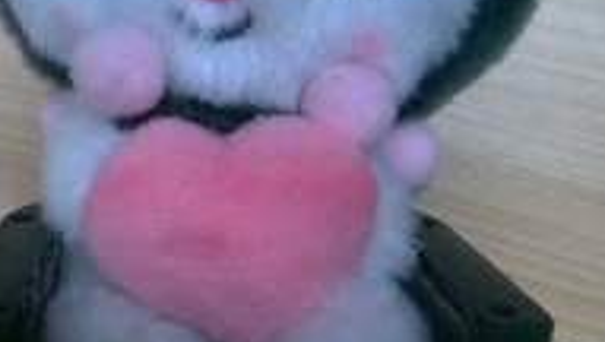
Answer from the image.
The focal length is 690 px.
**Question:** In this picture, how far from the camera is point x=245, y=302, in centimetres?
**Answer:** Somewhere near 6.2 centimetres.

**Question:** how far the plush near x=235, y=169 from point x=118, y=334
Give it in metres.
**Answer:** 0.020 metres

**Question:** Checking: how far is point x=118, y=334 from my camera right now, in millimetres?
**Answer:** 65 millimetres.

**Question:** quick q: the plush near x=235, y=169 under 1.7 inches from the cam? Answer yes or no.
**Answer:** no

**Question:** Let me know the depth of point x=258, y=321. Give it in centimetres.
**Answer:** It's roughly 6.4 centimetres from the lens.

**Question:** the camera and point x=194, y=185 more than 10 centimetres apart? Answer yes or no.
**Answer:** no

